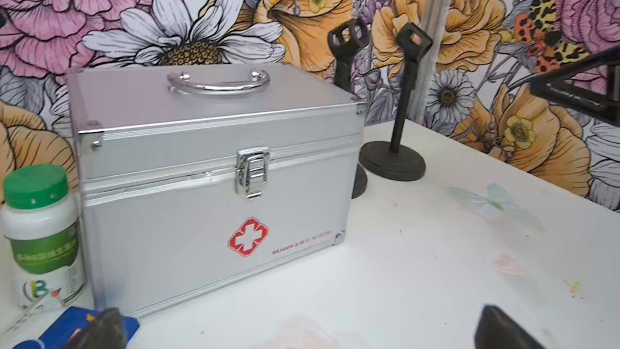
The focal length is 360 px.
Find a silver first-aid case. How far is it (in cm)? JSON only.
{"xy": [218, 153], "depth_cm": 28.1}
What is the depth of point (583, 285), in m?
0.404
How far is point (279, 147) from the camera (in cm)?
31.4
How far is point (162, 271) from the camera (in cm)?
28.8
